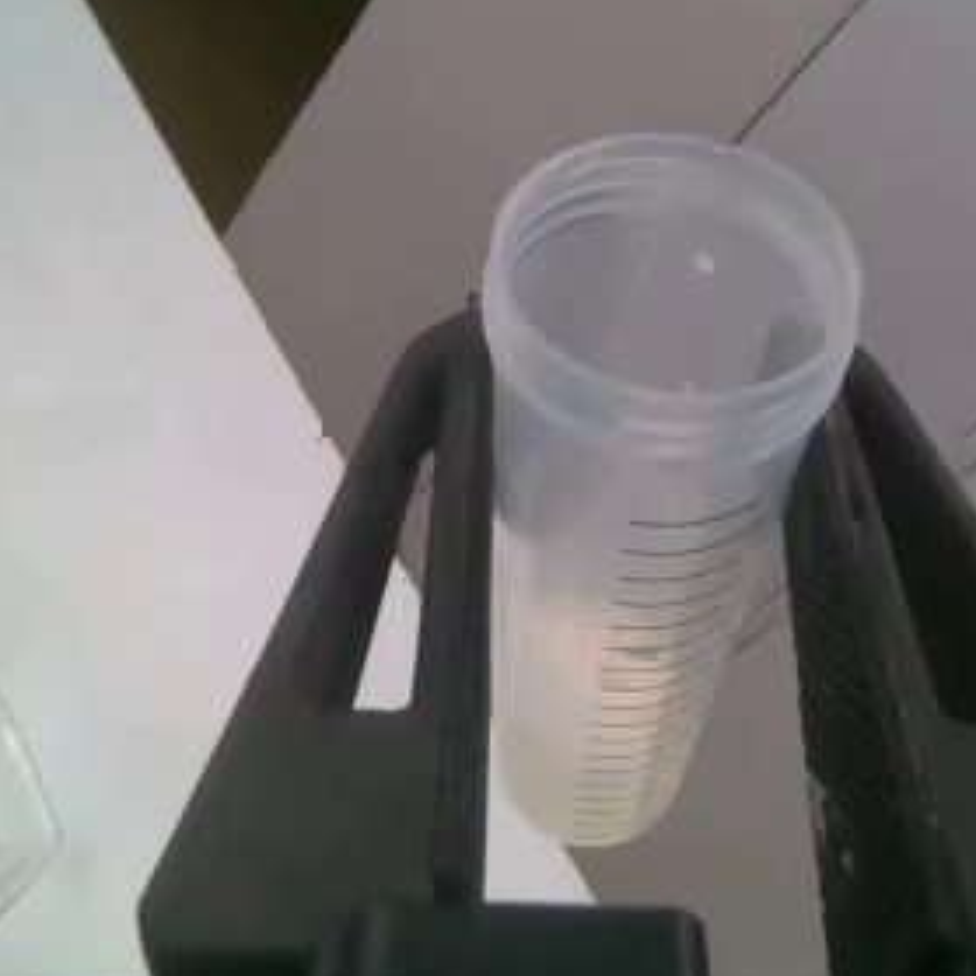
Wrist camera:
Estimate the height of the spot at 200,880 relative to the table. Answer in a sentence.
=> It's 9.5 in up.
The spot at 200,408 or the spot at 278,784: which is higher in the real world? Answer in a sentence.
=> The spot at 278,784 is higher.
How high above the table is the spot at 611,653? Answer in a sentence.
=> Its height is 8.8 in.
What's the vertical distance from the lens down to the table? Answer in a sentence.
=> The camera is at 12.0 in.
